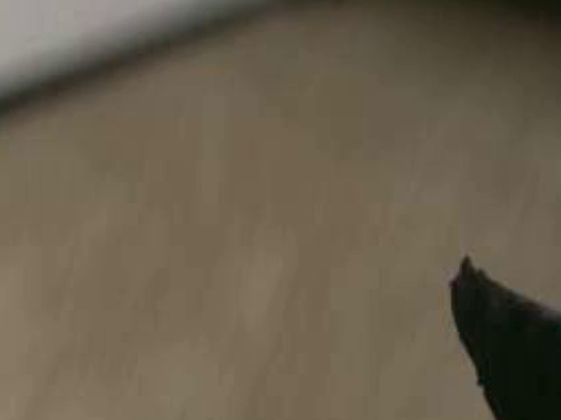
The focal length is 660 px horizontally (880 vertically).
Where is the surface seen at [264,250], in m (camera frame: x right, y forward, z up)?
(-0.023, 0.859, -0.041)

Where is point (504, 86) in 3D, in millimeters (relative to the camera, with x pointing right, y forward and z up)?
(344, 1158, 142)

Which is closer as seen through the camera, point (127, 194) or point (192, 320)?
point (192, 320)

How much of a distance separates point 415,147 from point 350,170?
106mm

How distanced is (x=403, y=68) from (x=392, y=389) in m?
0.61

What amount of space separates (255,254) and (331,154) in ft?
0.74

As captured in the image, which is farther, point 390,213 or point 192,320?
point 390,213

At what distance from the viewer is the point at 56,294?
0.79 m

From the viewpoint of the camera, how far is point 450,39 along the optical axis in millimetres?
1287

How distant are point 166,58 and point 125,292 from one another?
0.57 meters

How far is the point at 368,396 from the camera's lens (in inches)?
26.99

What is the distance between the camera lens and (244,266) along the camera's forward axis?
0.83 metres

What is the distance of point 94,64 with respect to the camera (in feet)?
4.13

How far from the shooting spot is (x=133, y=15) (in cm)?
133.9

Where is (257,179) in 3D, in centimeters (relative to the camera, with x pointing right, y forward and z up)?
(-3.7, 97.5, 3.1)

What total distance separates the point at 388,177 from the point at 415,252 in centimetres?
14.2

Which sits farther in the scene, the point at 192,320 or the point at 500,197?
the point at 500,197

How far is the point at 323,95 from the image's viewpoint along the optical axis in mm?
1148

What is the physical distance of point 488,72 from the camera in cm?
118.9

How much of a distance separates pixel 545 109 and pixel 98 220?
683mm

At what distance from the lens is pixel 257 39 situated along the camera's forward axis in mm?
1323
